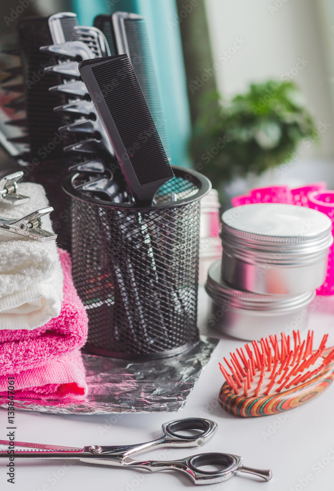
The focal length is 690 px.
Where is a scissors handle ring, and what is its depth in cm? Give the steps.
Pixel: (190, 425)
Opposite edges: (163, 430), (216, 429)
Size in pixels = √((216 − 163)² + (430 − 429)²) = 53 px
True size ≈ 3.0 cm
Distance = focal length × true size / size in pixels = 690 × 3.0 / 53 = 39.1 cm
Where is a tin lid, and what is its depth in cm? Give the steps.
Pixel: (250, 297)
Opposite edges: (205, 285), (306, 304)
Size in pixels = √((306 − 205)² + (304 − 285)²) = 103 px
True size ≈ 6.8 cm
Distance = focal length × true size / size in pixels = 690 × 6.8 / 103 = 45.6 cm
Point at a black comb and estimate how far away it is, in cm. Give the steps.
Pixel: (127, 123)
Opposite edges: (102, 59), (151, 203)
Size in pixels = √((151 − 102)² + (203 − 59)²) = 152 px
True size ≈ 8.7 cm
Distance = focal length × true size / size in pixels = 690 × 8.7 / 152 = 39.5 cm
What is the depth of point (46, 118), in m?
0.492
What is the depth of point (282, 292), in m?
0.437
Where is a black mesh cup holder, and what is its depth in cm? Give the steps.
Pixel: (139, 269)
Opposite edges: (132, 357), (175, 167)
Size in pixels = √((175 − 132)² + (357 − 167)²) = 195 px
True size ≈ 12.2 cm
Distance = focal length × true size / size in pixels = 690 × 12.2 / 195 = 43.2 cm
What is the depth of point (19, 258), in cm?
36.0
